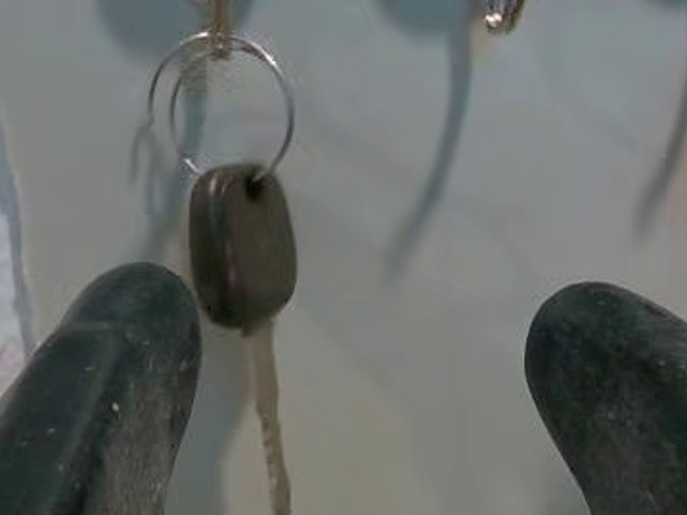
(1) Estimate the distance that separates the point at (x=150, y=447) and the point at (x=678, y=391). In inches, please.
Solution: 2.0 in.
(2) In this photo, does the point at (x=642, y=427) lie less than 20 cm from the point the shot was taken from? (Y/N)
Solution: Y.
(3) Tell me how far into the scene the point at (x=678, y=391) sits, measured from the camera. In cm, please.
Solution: 7.4 cm.
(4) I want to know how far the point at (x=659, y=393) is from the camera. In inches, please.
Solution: 3.0 in.
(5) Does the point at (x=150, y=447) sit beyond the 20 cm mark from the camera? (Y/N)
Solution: N.
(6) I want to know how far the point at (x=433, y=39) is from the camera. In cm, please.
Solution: 17.9 cm.
